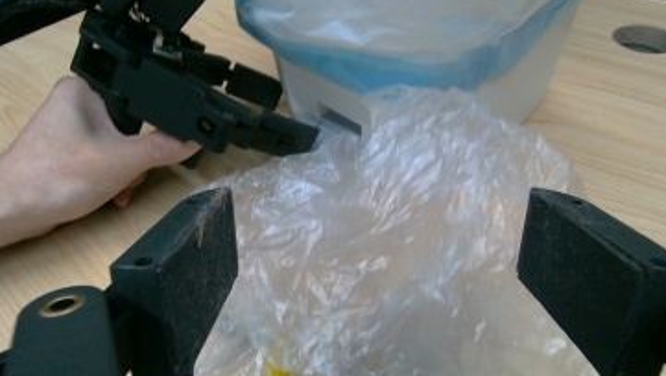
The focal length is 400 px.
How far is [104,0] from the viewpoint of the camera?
19.5 centimetres

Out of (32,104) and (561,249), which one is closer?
(561,249)

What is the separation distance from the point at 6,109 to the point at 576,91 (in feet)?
1.567

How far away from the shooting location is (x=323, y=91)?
231 millimetres

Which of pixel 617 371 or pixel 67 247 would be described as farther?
pixel 67 247

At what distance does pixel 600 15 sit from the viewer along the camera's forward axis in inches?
14.38

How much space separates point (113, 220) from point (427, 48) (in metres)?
0.214

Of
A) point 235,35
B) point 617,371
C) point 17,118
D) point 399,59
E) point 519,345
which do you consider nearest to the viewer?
point 617,371

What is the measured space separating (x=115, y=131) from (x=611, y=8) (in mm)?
436

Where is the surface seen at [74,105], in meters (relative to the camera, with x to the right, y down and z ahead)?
(-0.140, -0.044, 0.222)

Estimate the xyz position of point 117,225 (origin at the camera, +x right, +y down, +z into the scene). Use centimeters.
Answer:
(-13.5, 2.4, 25.4)

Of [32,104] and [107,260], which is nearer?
[107,260]

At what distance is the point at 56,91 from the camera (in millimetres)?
225

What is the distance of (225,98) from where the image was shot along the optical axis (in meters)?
0.211

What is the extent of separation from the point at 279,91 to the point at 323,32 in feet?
0.385

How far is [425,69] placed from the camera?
190 mm

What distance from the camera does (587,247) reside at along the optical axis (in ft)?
0.245

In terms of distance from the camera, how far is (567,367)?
0.162 m

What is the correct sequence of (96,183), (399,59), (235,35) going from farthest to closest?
(235,35) > (96,183) > (399,59)

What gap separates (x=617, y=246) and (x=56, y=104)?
257 mm

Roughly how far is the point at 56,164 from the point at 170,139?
62mm

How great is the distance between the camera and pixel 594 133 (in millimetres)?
262

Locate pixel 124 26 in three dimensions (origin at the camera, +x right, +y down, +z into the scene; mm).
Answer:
(-103, -80, 203)
